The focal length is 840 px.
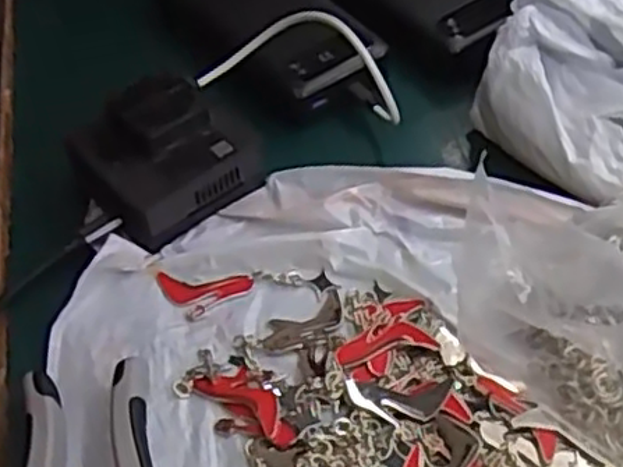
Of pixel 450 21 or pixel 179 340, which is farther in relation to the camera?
pixel 450 21

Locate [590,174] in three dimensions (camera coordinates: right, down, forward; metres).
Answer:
(0.136, -0.028, 0.411)

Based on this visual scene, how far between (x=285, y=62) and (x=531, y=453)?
0.838ft

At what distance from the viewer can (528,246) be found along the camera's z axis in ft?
1.306

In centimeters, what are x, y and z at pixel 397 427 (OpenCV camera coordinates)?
(3.6, 8.2, 35.0)

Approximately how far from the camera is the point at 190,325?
0.395 m

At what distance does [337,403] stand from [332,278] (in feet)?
0.242

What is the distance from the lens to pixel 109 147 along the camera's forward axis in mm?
423

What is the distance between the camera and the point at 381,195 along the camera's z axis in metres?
0.434

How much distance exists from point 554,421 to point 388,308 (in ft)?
0.296

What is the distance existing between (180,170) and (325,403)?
139mm

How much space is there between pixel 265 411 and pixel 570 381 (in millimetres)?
132

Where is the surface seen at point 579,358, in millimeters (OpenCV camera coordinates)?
(114, 54, 355)

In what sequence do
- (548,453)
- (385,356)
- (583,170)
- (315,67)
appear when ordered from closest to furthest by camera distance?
(548,453) → (385,356) → (583,170) → (315,67)

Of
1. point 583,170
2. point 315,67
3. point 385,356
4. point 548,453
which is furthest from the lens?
point 315,67

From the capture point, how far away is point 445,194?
0.428 meters

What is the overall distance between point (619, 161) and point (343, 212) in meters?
0.137

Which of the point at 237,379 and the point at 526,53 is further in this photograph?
the point at 526,53

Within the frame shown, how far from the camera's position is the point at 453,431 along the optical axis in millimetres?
347

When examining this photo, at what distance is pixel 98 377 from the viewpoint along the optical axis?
1.213ft

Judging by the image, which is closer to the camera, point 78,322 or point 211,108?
point 78,322

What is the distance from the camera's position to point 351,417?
0.354m

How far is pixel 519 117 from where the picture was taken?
432mm
